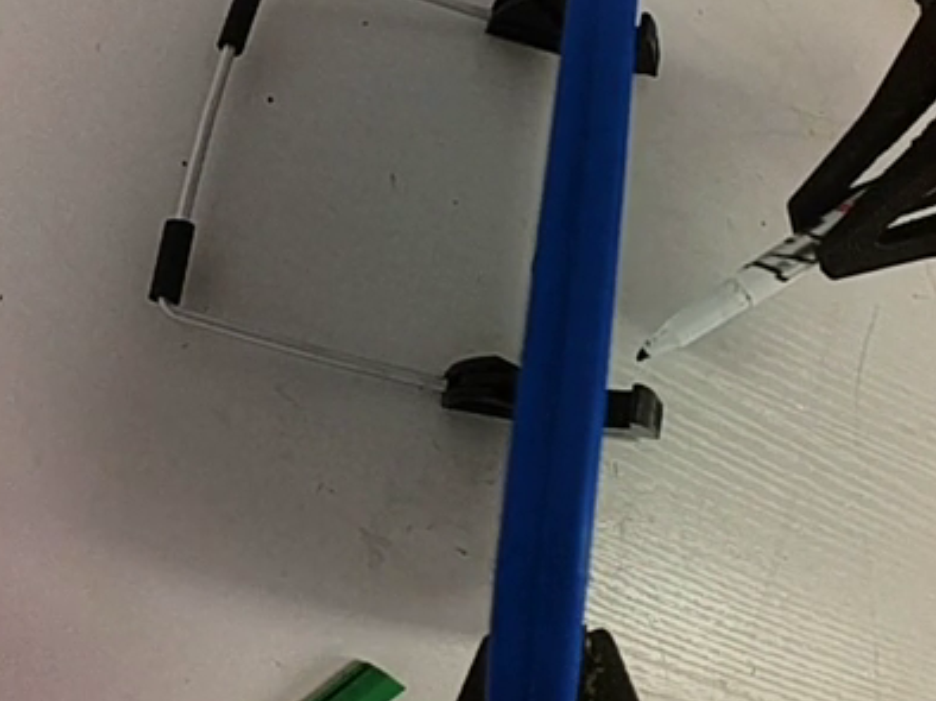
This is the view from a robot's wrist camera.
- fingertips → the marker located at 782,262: 5.1 inches
